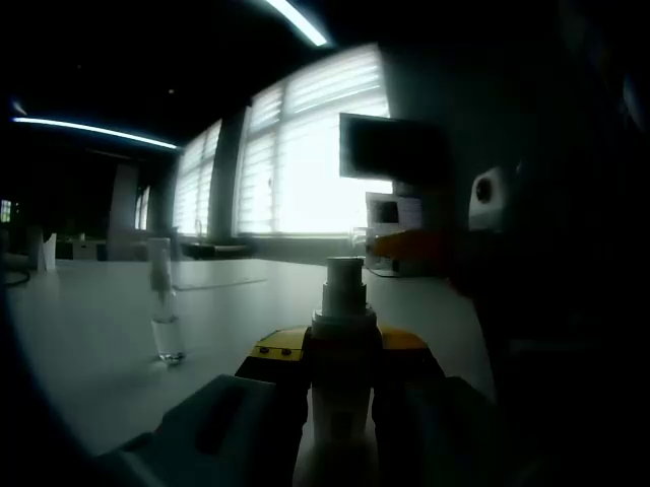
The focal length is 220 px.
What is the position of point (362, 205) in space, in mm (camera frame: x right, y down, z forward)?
(219, -189, 1488)

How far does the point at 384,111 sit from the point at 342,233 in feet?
3.23

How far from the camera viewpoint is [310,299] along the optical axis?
444 mm

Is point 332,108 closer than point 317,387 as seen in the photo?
No

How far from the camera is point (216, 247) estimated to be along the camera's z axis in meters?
1.60

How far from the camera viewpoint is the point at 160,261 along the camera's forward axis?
15.4 cm

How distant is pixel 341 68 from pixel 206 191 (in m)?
2.33

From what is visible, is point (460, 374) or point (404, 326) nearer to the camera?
point (460, 374)

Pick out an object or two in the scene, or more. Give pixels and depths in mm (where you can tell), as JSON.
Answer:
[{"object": "clear cover", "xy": [165, 309]}, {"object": "white table", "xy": [91, 336]}, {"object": "dark monitor", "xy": [390, 147], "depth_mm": 1015}, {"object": "white pump bottle", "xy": [340, 406], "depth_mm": 84}]

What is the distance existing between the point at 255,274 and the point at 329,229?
0.93 metres

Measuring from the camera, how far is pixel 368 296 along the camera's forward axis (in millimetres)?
472

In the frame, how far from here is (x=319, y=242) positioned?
5.301ft

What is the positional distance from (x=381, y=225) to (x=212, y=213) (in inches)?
90.17

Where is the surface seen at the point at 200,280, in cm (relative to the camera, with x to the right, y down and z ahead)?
(-38.4, 14.2, 54.8)

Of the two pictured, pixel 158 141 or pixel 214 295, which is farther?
pixel 158 141

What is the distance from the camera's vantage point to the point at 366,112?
1.51 m

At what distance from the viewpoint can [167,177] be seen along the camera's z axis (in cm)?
363.8

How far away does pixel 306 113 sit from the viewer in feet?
6.05
